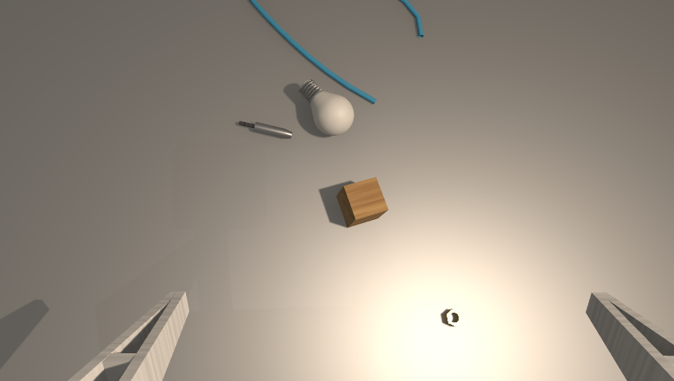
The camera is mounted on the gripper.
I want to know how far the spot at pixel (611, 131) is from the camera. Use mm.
491 millimetres

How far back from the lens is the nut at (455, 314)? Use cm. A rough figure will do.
39 centimetres

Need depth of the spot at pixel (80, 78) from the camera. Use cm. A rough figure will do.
38 centimetres

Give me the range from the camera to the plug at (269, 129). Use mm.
397 millimetres

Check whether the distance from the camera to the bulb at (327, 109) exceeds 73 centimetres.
no

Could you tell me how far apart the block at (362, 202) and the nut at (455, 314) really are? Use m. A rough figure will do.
0.13 metres

